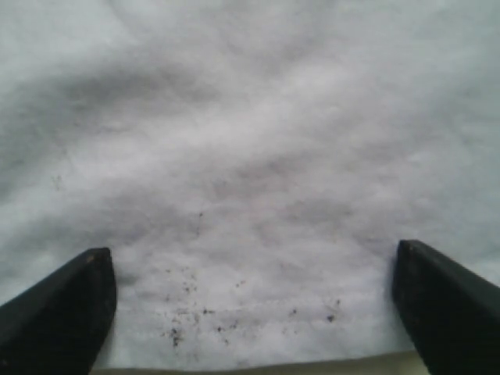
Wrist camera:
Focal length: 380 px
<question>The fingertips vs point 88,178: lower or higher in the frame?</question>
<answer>lower</answer>
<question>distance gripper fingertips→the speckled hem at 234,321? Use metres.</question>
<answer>0.02 metres</answer>
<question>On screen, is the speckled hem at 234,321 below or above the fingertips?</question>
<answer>below</answer>
